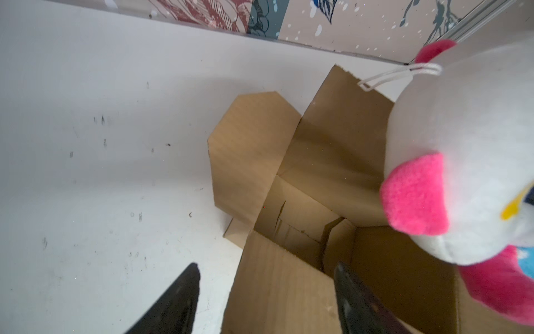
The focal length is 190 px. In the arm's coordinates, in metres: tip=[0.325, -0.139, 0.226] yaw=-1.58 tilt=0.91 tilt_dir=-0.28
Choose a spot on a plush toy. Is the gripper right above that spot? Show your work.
Plush toy: at (459, 169)
Spot straight below the gripper: (244, 265)
Gap right in the image ≈ 0.071 m
Gap up in the image ≈ 0.039 m
Image right, in the arm's axes = (cos(yaw), sin(yaw)) = (cos(-1.58), sin(-1.58)) = (-0.009, -1.000)
Image up, in the arm's axes = (-sin(yaw), cos(yaw)) = (1.000, -0.009)
Move = gap right × image right + gap up × image up = 0.071 × (-0.009, -1.000) + 0.039 × (1.000, -0.009) = (0.038, -0.071) m
Target = tip + move = (0.325, -0.139) + (0.038, -0.071) = (0.363, -0.210) m
Distance to move = √(0.038² + (-0.071)²) = 0.081 m
Lined up (within 0.02 m)? 0.081 ≥ 0.02, so no
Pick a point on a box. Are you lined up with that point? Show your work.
Box: at (297, 174)
Spot straight below the gripper: (244, 265)
Gap right in the image ≈ 0.117 m
Gap up in the image ≈ 0.115 m
Image right, in the arm's axes = (cos(yaw), sin(yaw)) = (cos(-1.58), sin(-1.58)) = (-0.009, -1.000)
Image up, in the arm's axes = (-sin(yaw), cos(yaw)) = (1.000, -0.009)
Move = gap right × image right + gap up × image up = 0.117 × (-0.009, -1.000) + 0.115 × (1.000, -0.009) = (0.114, -0.118) m
Target = tip + move = (0.325, -0.139) + (0.114, -0.118) = (0.439, -0.257) m
Distance to move = √(0.114² + (-0.118)²) = 0.164 m
Lined up (within 0.02 m)? 0.164 ≥ 0.02, so no
